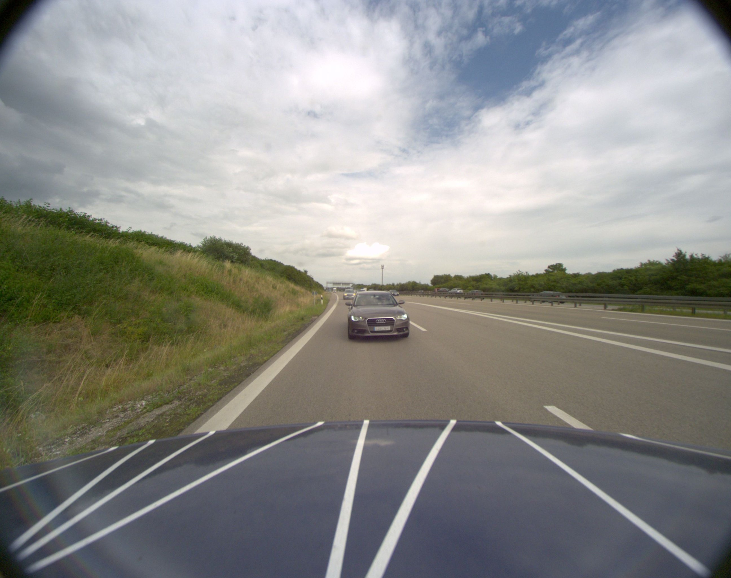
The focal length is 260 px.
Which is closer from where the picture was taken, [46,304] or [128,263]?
[46,304]

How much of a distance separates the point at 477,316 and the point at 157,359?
13951mm

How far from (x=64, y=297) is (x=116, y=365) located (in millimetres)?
2643

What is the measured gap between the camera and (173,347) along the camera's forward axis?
797 centimetres

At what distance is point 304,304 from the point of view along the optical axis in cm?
3095

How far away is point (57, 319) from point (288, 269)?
4840 centimetres

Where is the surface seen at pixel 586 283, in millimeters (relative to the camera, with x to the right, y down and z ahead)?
(31377, -1249, 36623)

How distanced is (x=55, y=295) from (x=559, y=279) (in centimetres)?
5485

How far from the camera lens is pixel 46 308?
20.8 feet

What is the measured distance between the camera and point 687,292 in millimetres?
27923

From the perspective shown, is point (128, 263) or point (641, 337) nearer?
point (641, 337)

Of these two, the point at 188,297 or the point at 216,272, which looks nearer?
the point at 188,297

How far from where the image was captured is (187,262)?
1619 cm

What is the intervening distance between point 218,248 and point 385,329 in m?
44.2

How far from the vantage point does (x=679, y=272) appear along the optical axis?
2787cm

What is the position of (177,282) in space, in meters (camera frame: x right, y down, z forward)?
(-9.88, -0.47, 13.40)

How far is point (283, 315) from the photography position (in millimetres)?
17587

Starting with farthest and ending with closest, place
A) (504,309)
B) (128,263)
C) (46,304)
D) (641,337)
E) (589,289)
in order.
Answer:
(589,289)
(504,309)
(128,263)
(641,337)
(46,304)

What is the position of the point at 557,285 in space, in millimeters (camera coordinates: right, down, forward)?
(31459, -1006, 42283)

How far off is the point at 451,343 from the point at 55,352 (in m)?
9.57

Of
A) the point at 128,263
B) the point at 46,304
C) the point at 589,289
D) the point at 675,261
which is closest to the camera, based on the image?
the point at 46,304

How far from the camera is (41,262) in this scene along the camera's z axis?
7459mm

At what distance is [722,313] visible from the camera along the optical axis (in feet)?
42.4
